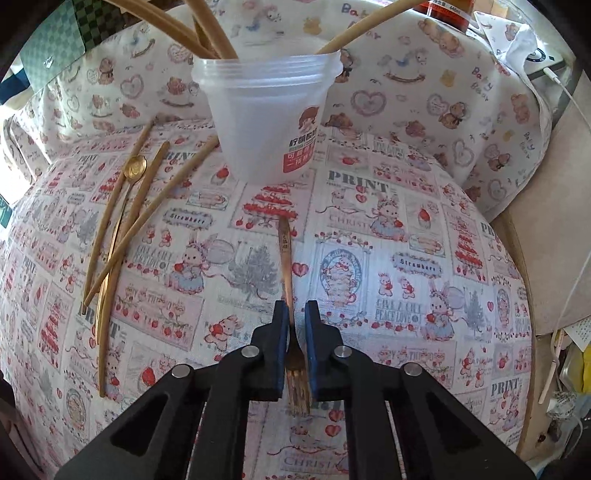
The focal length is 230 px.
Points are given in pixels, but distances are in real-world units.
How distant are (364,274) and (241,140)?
0.400 feet

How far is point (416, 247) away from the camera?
0.157 metres

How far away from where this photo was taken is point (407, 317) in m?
0.132

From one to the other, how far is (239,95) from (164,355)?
15.8 centimetres

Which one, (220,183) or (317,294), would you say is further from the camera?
(220,183)

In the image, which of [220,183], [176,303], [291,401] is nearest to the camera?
[291,401]

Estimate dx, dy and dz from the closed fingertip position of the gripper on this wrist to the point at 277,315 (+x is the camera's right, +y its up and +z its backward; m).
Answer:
(-0.010, 0.005, 0.025)

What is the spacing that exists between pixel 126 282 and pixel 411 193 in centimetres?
24.5

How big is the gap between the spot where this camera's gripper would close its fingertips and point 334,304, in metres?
0.023

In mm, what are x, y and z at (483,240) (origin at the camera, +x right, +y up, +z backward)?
(191, 8, -173)

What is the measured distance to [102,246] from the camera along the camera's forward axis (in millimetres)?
141

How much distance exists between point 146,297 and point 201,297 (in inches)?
1.68

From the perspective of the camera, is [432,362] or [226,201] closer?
[432,362]

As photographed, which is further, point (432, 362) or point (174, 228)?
point (174, 228)

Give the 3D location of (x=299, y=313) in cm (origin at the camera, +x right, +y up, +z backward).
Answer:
(0.2, -3.9, -13.2)

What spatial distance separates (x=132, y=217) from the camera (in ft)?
0.493

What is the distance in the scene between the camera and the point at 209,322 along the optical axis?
125mm

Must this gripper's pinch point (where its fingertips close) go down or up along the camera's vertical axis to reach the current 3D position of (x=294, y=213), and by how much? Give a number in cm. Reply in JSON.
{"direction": "up", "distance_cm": 6.2}

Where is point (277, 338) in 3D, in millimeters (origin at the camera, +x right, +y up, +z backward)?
(-8, -37, -89)

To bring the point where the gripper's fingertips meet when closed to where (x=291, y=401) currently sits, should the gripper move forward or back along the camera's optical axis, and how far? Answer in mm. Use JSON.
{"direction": "back", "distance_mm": 22}

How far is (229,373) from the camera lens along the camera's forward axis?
2.55 inches

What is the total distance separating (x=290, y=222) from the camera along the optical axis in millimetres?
160

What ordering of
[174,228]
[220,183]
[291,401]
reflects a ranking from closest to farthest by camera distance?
[291,401] → [174,228] → [220,183]

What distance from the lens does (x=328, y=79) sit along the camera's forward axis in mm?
104

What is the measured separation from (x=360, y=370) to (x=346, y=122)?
23.0 centimetres

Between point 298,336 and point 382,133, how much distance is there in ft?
0.722

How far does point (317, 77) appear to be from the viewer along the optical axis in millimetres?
97
